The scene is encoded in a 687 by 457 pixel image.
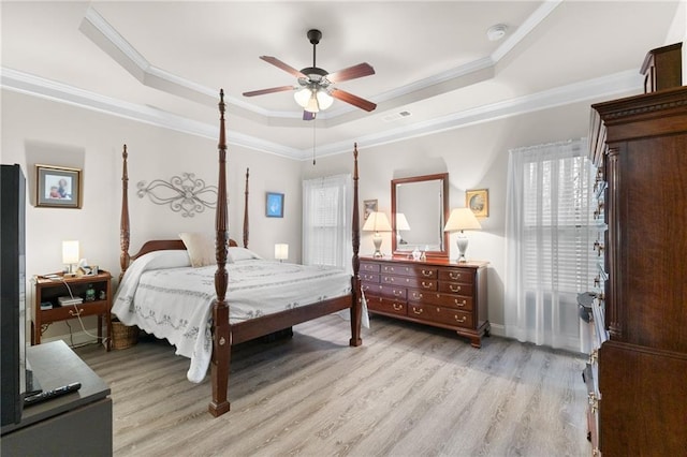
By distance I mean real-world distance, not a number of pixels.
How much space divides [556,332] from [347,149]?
3.83 m

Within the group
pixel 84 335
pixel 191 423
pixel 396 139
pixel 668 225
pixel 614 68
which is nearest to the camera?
pixel 668 225

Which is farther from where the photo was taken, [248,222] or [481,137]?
[248,222]

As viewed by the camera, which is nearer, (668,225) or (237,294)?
(668,225)

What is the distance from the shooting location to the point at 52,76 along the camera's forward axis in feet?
10.2

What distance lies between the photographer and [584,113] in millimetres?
3201

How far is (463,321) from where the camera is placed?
11.3ft

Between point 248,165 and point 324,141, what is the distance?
134cm

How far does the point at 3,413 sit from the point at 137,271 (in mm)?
2863

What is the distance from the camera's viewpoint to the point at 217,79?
3.49 meters

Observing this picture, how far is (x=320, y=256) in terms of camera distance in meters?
5.55

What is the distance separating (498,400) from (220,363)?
2075 mm

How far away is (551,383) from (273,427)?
2.27 metres

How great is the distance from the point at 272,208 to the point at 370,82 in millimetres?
2837

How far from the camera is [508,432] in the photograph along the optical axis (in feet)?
6.48

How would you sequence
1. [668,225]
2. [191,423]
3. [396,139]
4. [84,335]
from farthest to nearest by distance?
[396,139] → [84,335] → [191,423] → [668,225]

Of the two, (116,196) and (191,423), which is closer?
(191,423)

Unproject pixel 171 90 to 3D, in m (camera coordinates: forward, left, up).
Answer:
(3.48, 1.95, 1.56)

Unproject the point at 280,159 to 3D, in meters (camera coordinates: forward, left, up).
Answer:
(5.59, 1.14, 1.26)

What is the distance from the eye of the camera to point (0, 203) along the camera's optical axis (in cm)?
79

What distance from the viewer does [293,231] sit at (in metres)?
5.84

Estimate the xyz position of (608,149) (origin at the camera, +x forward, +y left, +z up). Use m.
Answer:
(1.03, -0.89, 0.26)

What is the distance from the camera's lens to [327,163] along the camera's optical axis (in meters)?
5.53
